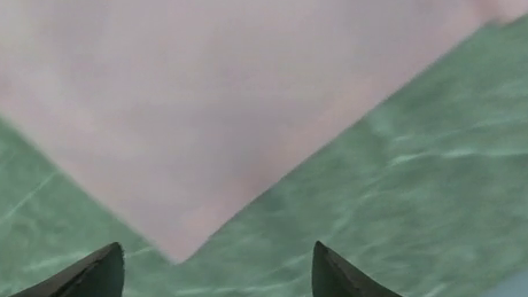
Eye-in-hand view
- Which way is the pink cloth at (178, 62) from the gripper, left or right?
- Left, no doubt.
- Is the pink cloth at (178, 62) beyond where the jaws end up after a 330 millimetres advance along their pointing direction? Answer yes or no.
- no
